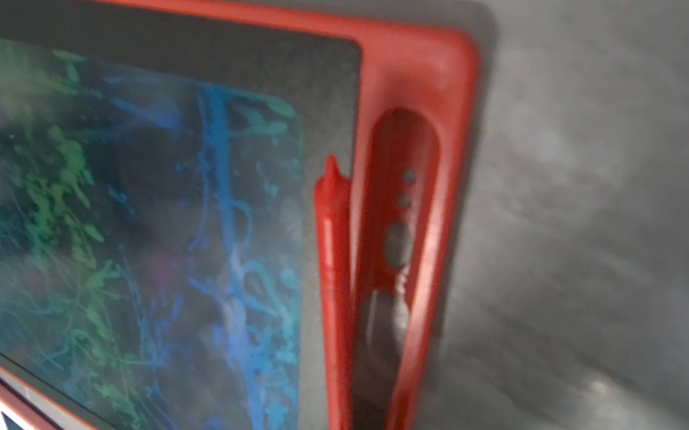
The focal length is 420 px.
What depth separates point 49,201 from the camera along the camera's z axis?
0.103 meters

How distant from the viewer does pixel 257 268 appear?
0.270 feet

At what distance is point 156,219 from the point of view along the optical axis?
8.9 centimetres

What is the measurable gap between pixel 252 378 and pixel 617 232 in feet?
0.251

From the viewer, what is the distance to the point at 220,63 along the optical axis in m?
0.069

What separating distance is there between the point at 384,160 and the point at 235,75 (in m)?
0.028

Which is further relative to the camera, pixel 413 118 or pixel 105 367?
pixel 105 367

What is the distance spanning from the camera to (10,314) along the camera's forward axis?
135 mm

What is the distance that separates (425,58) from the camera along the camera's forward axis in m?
0.058

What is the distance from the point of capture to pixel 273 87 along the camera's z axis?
6.7 centimetres

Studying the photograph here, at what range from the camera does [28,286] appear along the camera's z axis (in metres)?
0.123

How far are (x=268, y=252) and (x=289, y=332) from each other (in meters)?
0.017

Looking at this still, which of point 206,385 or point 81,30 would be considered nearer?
point 81,30

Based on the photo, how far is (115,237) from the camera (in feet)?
0.319

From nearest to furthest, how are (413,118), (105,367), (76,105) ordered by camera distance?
1. (413,118)
2. (76,105)
3. (105,367)

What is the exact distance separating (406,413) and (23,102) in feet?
0.345

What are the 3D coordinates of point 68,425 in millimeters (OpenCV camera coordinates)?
(-118, 84, 165)

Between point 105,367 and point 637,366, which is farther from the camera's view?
point 105,367

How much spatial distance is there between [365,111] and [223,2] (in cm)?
2.8

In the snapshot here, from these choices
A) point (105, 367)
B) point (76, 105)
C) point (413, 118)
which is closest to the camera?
point (413, 118)

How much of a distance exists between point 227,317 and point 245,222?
0.025 metres

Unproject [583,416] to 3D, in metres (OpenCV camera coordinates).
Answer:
(0.039, 0.031, 0.069)

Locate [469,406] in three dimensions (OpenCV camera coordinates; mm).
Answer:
(23, 33, 76)
